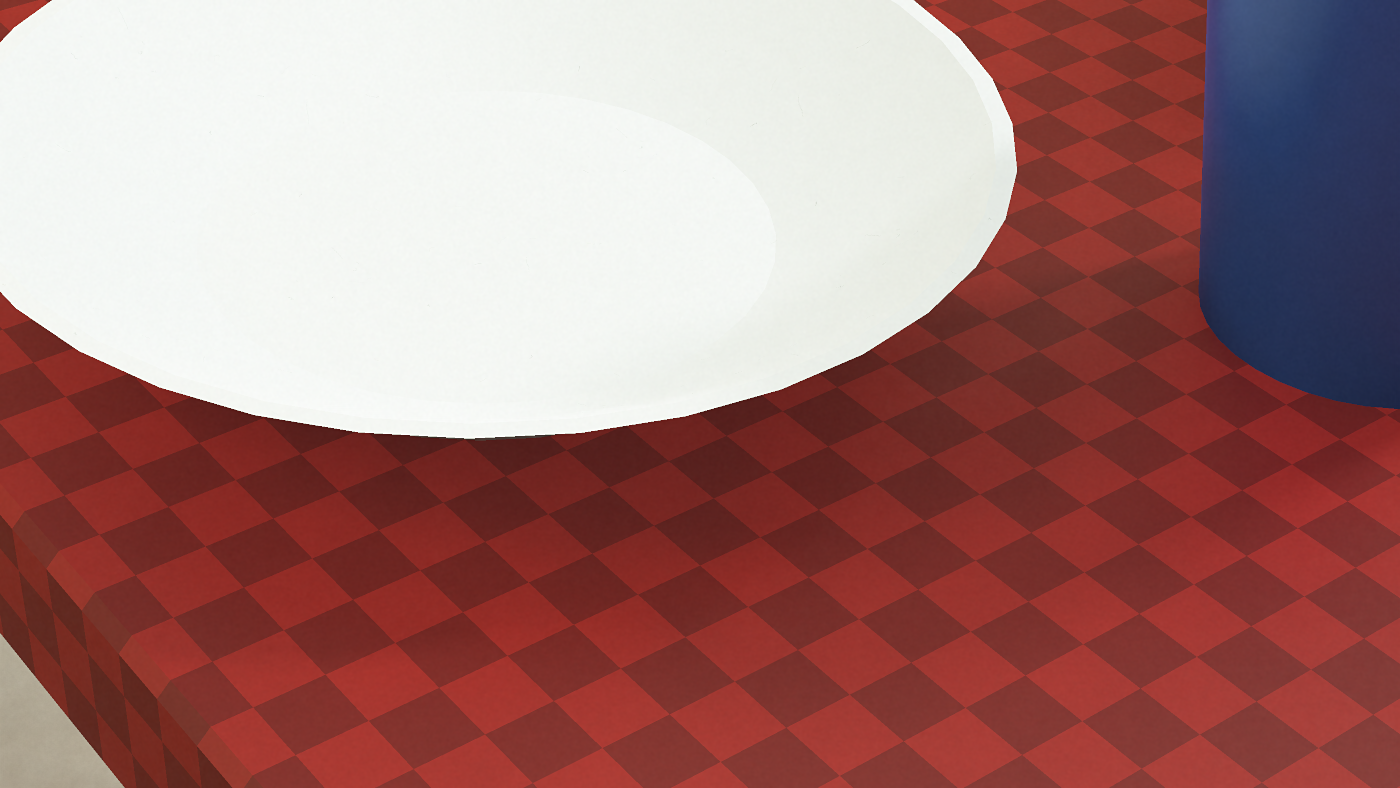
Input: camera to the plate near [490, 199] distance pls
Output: Somewhere near 38.9 cm.
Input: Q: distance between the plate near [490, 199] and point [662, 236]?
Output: Close to 2.8 cm.
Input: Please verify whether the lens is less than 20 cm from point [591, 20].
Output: no
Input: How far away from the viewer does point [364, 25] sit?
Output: Point [364, 25] sits about 41.8 cm away.
